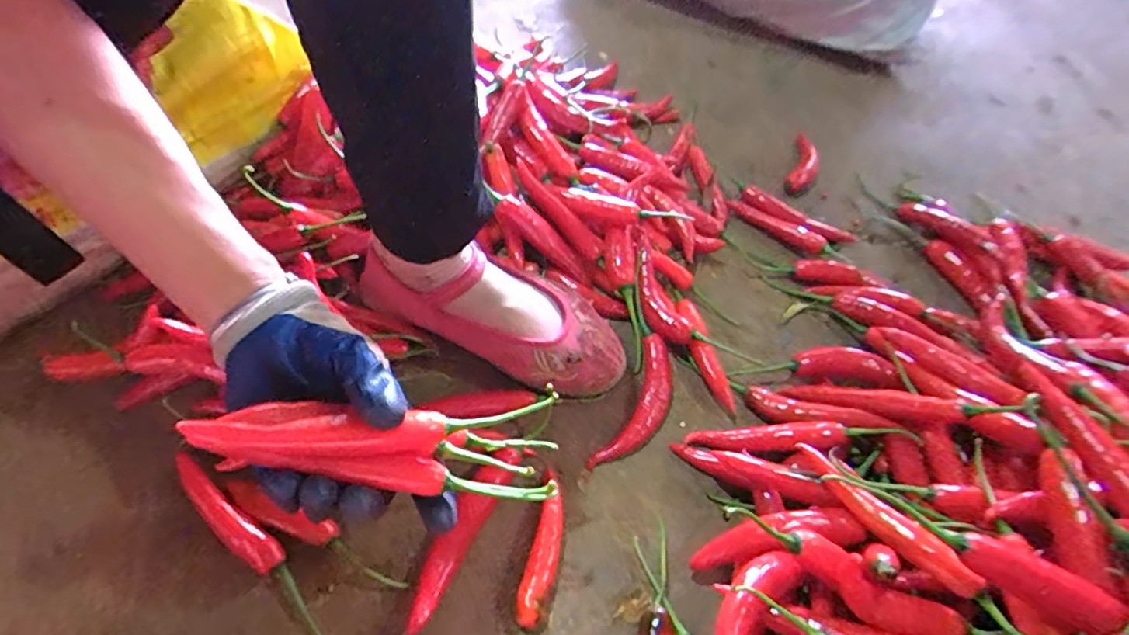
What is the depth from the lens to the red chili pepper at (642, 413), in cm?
42.7
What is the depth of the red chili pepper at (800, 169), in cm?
62.5
